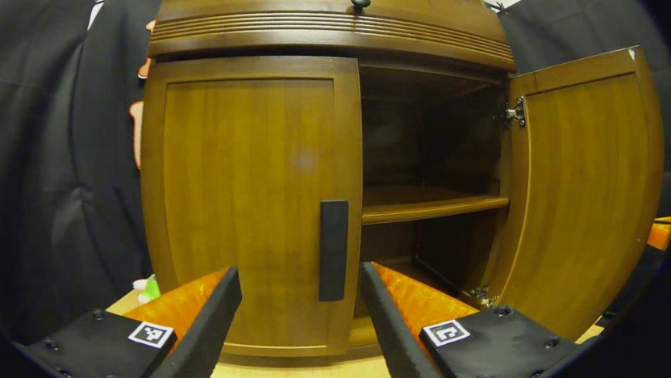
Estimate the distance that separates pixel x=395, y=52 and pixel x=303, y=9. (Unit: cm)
13.7 centimeters
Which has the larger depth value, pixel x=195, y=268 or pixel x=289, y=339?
pixel x=289, y=339
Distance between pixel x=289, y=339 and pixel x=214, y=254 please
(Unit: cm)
20.5 centimeters
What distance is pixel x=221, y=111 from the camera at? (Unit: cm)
25.9 centimeters
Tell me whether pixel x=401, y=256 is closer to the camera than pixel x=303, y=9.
no
